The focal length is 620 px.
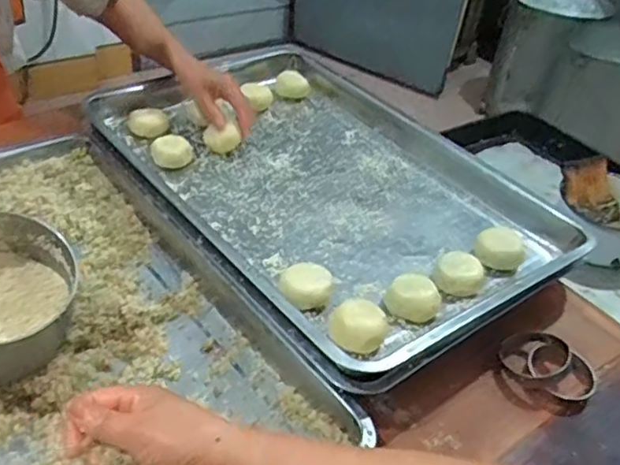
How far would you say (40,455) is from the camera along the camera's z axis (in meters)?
0.509

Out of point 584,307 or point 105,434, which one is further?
point 584,307

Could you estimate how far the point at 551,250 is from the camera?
0.742 meters

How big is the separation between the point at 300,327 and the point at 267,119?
459 mm

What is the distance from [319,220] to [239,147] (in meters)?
0.186

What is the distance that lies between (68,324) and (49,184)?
23.8cm

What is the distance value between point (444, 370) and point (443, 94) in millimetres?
1896

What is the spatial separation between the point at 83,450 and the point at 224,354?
0.689 ft

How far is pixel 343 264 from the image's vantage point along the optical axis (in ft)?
2.276

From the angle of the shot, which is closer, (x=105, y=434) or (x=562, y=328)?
(x=105, y=434)

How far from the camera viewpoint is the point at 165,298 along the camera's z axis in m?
0.660

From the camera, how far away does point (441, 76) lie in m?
2.309

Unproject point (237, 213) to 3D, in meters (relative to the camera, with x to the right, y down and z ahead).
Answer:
(-0.087, -0.022, 0.740)

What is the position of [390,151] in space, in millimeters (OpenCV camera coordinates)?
(114, -115, 883)

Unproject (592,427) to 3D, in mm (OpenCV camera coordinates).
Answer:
(273, 188, 607)

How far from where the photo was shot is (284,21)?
259.8 centimetres

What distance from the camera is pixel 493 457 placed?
1.932 feet

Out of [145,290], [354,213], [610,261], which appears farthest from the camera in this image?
[610,261]

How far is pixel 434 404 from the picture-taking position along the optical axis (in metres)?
0.596

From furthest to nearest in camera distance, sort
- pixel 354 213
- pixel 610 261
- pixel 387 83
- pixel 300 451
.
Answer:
pixel 387 83 → pixel 610 261 → pixel 354 213 → pixel 300 451

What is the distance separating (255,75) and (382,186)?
35.6cm

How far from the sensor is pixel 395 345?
0.600m
